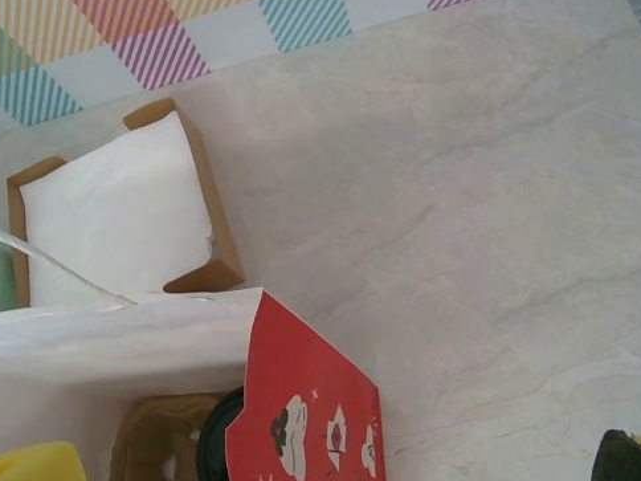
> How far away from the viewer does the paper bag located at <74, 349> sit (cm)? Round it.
It's roughly 29 cm from the lens.
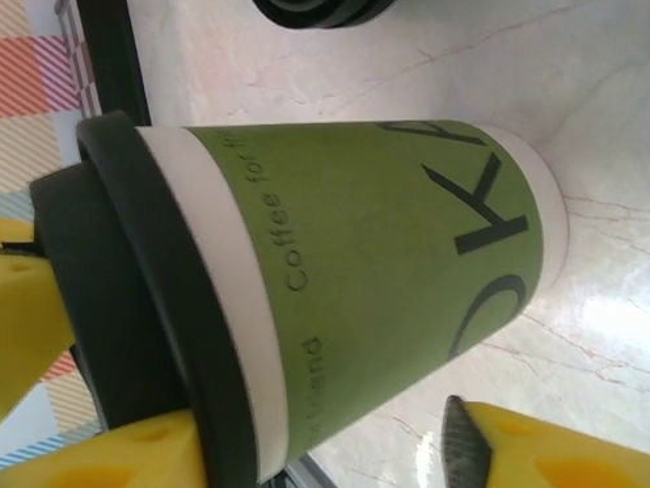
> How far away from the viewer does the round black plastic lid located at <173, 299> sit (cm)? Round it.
It's roughly 8 cm from the lens.
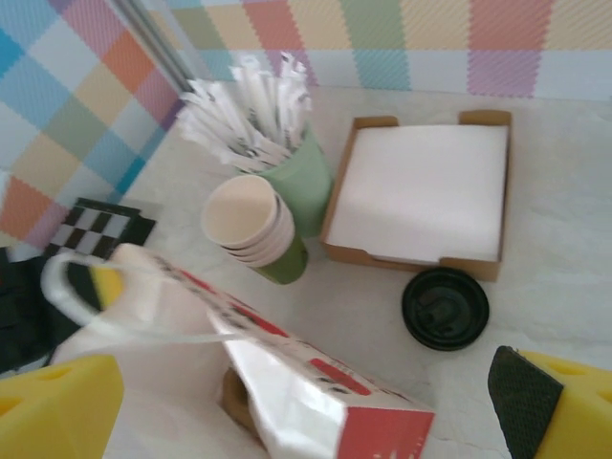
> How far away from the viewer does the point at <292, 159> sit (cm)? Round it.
It's roughly 42 cm from the lens.
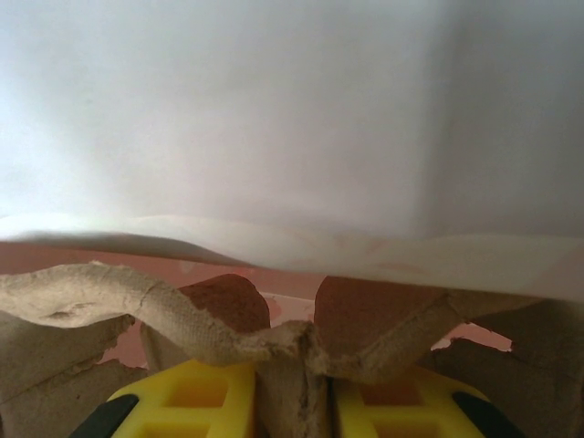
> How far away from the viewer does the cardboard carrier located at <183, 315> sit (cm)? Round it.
It's roughly 6 cm from the lens.
